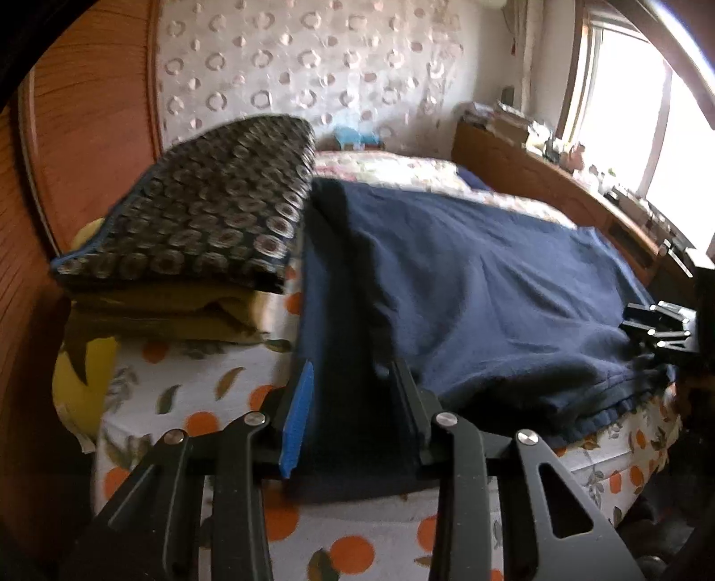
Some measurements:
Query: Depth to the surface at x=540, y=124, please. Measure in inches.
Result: 53.9 inches
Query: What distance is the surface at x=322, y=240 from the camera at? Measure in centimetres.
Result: 24.0 centimetres
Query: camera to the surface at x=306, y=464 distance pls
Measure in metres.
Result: 0.112 metres
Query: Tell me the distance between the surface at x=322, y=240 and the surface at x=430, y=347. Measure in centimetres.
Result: 13.6 centimetres
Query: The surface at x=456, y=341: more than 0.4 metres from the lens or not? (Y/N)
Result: N
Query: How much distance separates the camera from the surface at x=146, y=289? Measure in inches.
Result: 4.6 inches
